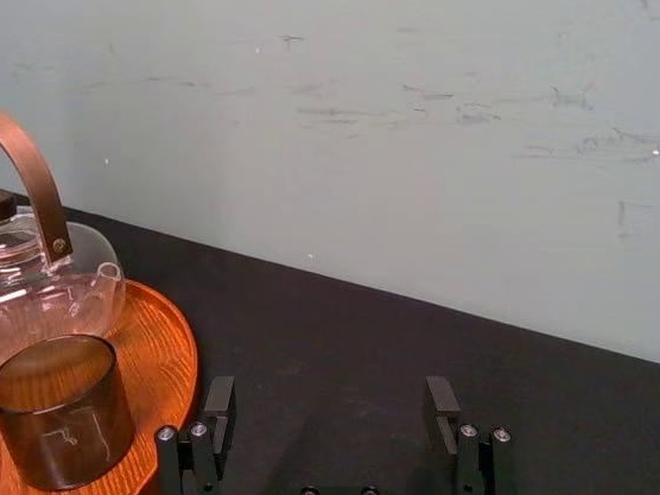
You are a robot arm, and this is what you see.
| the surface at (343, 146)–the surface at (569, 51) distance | 7.2 inches |
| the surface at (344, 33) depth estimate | 14.6 inches |
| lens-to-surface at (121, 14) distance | 18.3 inches |
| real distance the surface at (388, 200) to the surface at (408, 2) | 6.1 inches |
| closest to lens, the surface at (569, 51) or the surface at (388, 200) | The surface at (569, 51) |
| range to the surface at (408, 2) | 13.4 inches |
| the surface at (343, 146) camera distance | 16.3 inches |
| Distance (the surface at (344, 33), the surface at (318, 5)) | 1.2 inches |
